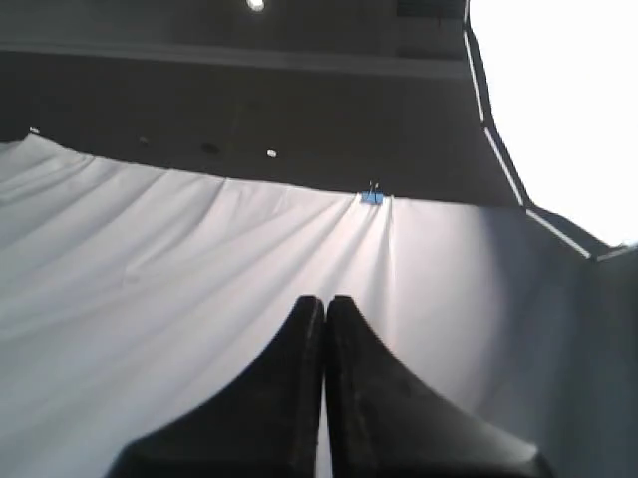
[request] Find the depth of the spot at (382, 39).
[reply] 331.2 centimeters
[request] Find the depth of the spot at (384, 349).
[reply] 9.0 centimeters
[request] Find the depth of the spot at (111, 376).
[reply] 97.1 centimeters
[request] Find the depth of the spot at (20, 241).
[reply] 114.4 centimeters
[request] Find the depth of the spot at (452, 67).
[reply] 309.9 centimeters
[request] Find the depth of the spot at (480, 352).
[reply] 97.1 centimeters
